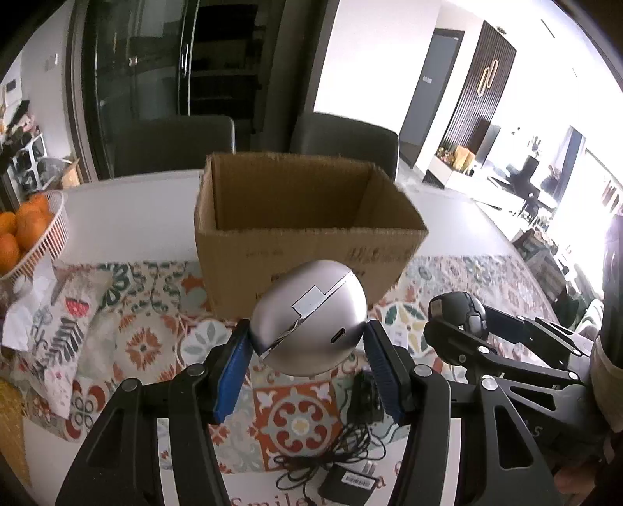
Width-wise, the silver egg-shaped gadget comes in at 58 millimeters.
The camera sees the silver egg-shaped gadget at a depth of 101 millimeters.
